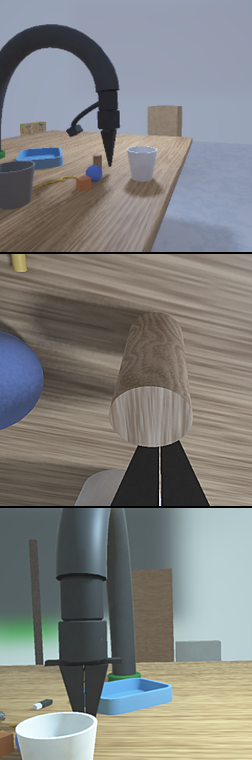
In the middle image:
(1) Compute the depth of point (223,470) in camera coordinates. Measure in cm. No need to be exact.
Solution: 17 cm.
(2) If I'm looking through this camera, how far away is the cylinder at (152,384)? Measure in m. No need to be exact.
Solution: It's 0.07 m away.
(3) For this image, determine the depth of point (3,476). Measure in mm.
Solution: Depth: 201 mm.
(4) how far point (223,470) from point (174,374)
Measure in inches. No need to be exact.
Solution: Approximately 5 in.
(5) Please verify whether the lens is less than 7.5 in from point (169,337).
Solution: Yes
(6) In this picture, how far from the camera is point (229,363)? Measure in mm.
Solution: Roughly 123 mm from the viewpoint.
